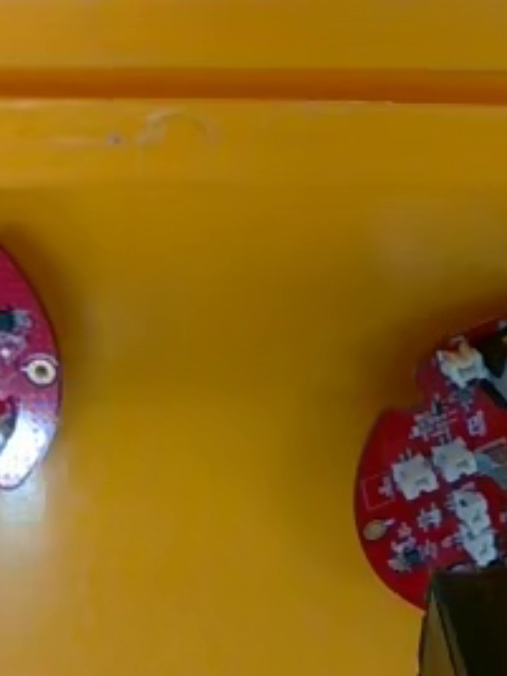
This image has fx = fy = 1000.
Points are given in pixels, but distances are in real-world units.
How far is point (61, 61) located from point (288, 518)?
16.4cm.

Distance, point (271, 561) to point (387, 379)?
6.2cm.

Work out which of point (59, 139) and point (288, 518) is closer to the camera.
Point (59, 139).

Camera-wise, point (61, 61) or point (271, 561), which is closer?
Point (61, 61).

